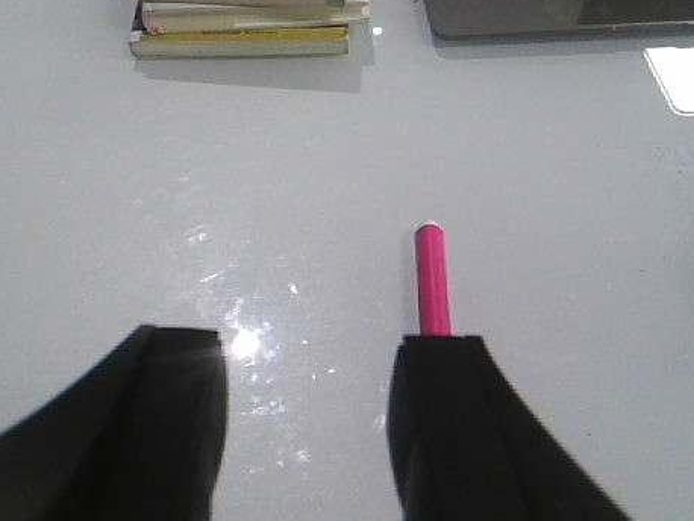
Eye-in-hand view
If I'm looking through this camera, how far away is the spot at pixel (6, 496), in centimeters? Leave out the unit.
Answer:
7.0
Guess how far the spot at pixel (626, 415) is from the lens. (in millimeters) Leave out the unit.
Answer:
366
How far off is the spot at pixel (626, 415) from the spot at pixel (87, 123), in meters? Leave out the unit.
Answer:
0.359
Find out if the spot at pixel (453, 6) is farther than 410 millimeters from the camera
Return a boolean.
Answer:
True
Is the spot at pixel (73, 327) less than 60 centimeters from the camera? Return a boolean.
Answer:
True
